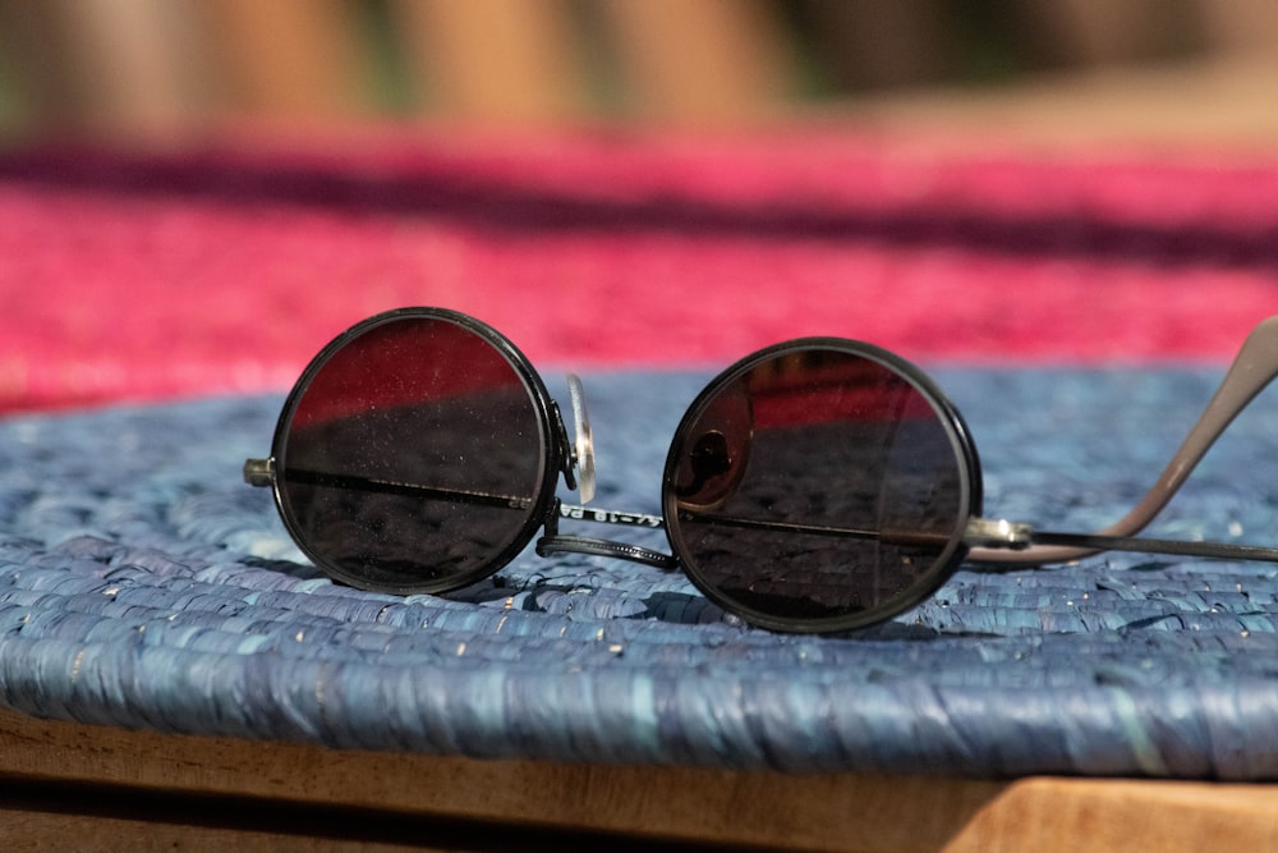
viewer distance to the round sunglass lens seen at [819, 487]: 32.5 centimeters.
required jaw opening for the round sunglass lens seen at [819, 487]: 4.6 centimeters.
